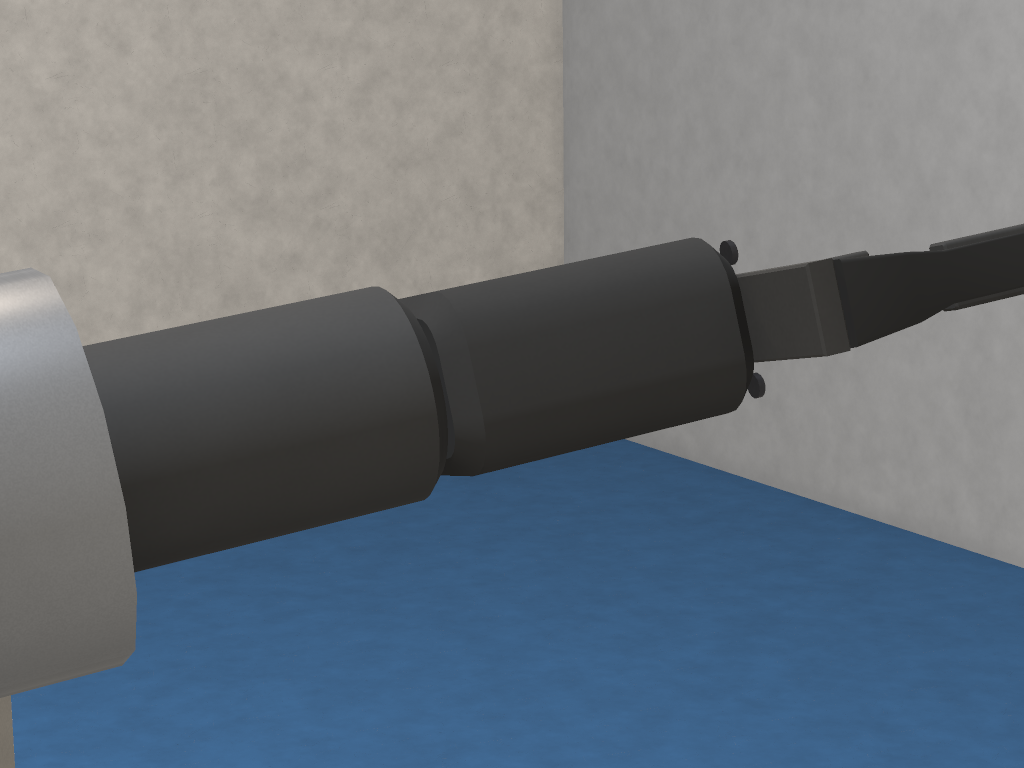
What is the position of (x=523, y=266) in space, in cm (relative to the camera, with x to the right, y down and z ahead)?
(2.7, -27.2, 484.0)

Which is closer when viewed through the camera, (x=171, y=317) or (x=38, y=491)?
(x=38, y=491)

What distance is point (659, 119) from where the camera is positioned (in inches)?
177.00

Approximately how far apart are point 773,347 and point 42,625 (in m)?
0.145

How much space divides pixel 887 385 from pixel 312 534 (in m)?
1.120

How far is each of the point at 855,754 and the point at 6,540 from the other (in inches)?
100.92

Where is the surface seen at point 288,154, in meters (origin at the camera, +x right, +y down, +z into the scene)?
(-0.481, -0.494, 4.496)

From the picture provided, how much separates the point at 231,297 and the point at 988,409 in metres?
1.656

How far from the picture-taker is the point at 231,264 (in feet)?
14.660

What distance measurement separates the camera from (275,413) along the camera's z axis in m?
0.368

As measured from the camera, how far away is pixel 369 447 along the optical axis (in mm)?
375

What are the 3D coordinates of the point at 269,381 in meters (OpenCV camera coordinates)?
(-0.043, 0.000, 0.369)

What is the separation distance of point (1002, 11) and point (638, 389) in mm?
3348

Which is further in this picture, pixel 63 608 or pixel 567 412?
pixel 567 412

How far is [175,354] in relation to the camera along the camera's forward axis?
36.9cm

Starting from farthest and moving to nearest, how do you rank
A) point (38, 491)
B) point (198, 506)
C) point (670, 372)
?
point (670, 372)
point (198, 506)
point (38, 491)

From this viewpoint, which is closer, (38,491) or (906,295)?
(38,491)

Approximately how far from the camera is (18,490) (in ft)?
1.103

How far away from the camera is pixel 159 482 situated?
0.360m

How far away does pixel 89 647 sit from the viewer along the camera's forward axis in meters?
0.355

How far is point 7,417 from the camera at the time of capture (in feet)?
1.107

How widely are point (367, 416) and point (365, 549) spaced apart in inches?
137.32

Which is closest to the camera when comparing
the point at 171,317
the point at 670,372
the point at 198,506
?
the point at 198,506
